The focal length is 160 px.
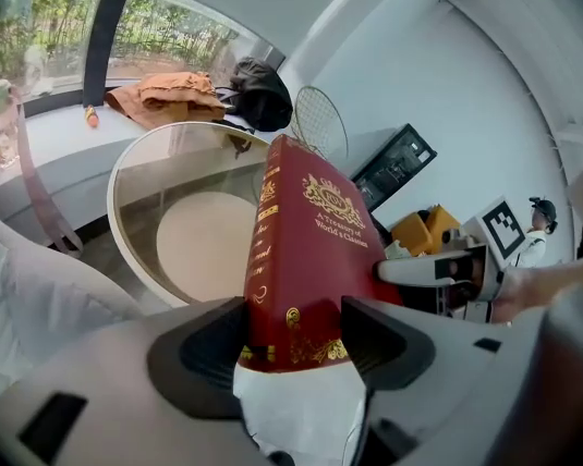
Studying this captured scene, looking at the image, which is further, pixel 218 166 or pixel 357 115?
pixel 357 115

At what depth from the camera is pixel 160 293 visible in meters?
0.17

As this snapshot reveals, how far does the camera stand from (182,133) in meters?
0.37

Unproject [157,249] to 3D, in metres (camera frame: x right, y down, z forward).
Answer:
(-0.376, 0.053, 0.389)

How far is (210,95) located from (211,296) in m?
0.68

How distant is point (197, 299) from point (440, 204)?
2.36 meters

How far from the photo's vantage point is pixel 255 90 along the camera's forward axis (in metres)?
0.58

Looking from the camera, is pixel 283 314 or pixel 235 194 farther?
pixel 235 194

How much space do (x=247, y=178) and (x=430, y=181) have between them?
1957mm

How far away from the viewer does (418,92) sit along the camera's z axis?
3.396 ft

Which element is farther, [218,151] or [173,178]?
[218,151]

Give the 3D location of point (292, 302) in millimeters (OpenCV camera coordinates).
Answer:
(1, 40, 90)

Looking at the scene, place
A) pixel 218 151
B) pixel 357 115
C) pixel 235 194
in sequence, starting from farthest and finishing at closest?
1. pixel 357 115
2. pixel 235 194
3. pixel 218 151

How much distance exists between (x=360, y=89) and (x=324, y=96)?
83.8 centimetres

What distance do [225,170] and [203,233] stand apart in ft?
0.94

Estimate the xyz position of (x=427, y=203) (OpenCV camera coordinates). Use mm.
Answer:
(1614, -331, 1589)

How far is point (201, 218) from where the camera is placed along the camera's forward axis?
0.53 meters

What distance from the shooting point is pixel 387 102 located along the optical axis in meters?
1.23

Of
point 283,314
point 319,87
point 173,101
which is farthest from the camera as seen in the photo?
point 319,87

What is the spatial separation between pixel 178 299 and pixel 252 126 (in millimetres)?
838

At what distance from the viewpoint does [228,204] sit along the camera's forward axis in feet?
2.06

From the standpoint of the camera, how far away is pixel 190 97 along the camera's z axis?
385mm

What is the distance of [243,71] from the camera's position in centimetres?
52.3
